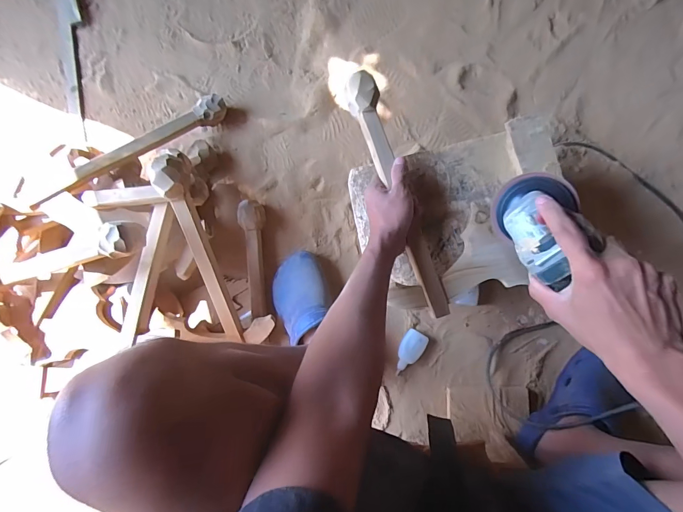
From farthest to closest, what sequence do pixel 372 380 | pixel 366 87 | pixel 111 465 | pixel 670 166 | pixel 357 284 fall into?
pixel 670 166 > pixel 366 87 > pixel 357 284 > pixel 372 380 > pixel 111 465

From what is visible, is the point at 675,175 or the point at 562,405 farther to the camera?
the point at 675,175

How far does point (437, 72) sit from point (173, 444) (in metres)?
0.788

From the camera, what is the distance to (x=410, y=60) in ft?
2.448

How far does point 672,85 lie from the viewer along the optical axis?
71.4 cm

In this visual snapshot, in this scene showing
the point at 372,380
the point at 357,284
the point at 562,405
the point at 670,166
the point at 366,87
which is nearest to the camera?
the point at 372,380

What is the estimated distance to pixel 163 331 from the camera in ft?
1.878

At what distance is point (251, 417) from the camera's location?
0.303m

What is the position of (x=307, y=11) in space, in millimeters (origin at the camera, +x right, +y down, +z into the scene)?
(-74, -526, 755)

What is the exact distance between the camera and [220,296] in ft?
1.985

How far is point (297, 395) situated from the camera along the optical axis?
30.9 cm

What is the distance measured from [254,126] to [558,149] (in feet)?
2.058

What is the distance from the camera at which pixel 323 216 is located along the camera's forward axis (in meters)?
0.730

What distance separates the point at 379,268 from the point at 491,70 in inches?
22.40

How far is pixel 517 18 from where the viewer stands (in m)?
0.740

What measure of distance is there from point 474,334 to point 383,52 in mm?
615

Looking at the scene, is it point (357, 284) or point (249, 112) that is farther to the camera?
point (249, 112)

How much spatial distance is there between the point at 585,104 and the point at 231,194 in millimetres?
754

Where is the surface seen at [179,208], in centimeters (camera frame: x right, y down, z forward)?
(-24.8, -7.2, 53.6)

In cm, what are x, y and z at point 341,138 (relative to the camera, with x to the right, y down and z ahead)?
(0.1, -24.7, 73.9)

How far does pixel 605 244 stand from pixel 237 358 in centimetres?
37.5

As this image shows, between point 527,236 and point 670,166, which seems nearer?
point 527,236

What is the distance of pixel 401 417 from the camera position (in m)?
0.682
